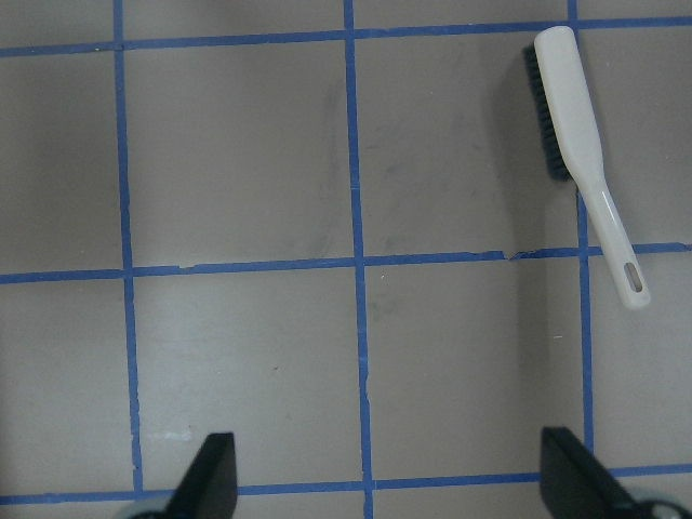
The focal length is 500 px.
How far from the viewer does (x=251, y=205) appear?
525 mm

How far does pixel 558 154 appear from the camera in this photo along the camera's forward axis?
1.717ft

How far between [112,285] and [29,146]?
16.9 cm

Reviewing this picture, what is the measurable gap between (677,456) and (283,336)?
440mm

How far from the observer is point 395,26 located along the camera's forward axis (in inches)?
20.47

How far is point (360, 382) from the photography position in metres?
0.53

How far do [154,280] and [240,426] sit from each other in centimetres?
17.9

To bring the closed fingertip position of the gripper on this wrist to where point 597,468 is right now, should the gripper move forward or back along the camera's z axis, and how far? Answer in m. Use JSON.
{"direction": "back", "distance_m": 0.040}

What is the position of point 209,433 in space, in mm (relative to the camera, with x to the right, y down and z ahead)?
(-147, 182, 532)

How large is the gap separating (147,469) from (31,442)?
126mm

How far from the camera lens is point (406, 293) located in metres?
0.53

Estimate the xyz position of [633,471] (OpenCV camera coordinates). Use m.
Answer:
(0.305, 0.226, 0.535)

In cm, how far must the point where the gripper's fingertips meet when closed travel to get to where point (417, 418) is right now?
39.3

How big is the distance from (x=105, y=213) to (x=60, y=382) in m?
0.18

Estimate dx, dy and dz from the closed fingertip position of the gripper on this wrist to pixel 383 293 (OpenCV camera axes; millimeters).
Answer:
(25, -24, 368)

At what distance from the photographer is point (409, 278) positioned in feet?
1.73

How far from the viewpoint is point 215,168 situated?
0.52 metres

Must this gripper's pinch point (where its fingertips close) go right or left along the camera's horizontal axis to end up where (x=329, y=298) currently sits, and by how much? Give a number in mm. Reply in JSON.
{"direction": "left", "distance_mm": 31}

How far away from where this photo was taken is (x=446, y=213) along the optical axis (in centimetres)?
52.6

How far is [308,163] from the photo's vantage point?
1.718 ft

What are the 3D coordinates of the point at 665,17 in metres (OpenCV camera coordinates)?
(0.332, -0.254, 0.520)

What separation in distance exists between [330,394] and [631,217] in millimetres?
367
